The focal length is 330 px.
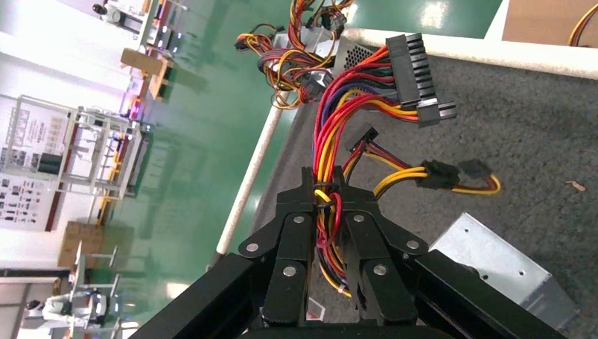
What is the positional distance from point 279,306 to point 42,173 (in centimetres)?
852.8

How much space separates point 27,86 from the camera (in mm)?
6374

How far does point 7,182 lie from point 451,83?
28.350ft

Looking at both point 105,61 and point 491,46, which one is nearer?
point 491,46

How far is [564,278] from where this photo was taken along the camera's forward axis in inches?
13.63

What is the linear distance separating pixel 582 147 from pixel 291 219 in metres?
0.399

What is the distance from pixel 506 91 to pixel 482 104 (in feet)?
0.111

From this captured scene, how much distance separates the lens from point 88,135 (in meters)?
6.931

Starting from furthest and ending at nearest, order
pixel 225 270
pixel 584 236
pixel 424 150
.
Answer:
1. pixel 424 150
2. pixel 584 236
3. pixel 225 270

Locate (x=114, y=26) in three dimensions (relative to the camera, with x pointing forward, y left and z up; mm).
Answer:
(6897, 3927, 3043)

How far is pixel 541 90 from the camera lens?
0.403m

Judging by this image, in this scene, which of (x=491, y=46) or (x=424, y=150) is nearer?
(x=491, y=46)

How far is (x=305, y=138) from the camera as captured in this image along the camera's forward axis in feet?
2.581

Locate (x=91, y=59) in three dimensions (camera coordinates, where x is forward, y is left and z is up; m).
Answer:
(6.796, 4.358, 2.314)

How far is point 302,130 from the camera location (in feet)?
2.634

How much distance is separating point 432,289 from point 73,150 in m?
8.321

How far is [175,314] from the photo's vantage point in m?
0.081

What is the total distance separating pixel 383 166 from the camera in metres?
0.584

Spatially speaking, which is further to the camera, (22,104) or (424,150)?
(22,104)

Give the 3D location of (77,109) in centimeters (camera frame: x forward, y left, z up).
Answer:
(680.8, 465.4, 125.4)

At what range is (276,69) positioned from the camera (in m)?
0.548

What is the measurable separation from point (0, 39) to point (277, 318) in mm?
8477

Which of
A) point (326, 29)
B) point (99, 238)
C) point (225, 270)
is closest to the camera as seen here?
point (225, 270)
